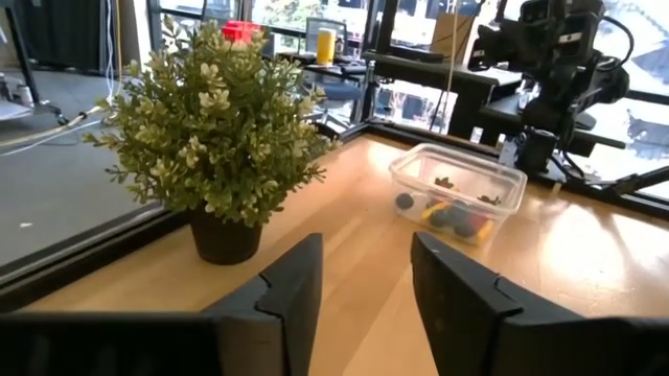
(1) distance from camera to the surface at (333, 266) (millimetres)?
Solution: Depth: 352 mm.
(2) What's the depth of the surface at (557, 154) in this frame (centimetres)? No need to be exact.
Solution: The surface at (557, 154) sits about 68 cm away.
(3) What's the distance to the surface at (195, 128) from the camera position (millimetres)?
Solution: It's 235 mm away.
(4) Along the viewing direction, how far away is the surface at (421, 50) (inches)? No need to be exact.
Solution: About 45 in from the camera.
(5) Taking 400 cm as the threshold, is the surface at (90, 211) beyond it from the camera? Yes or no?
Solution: No.
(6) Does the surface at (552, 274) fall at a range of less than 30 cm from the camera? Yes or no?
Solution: No.
